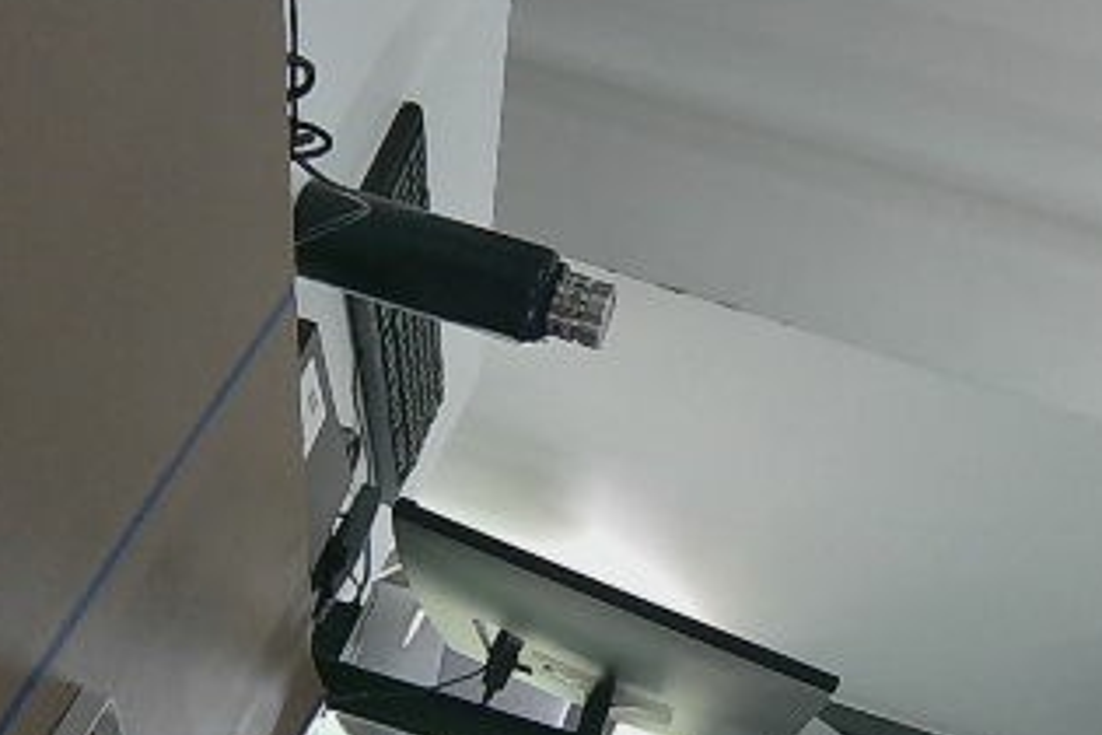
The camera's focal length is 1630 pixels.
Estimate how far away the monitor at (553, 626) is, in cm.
118.7
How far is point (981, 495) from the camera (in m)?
2.59
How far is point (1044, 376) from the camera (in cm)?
243.5
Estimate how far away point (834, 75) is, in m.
2.57
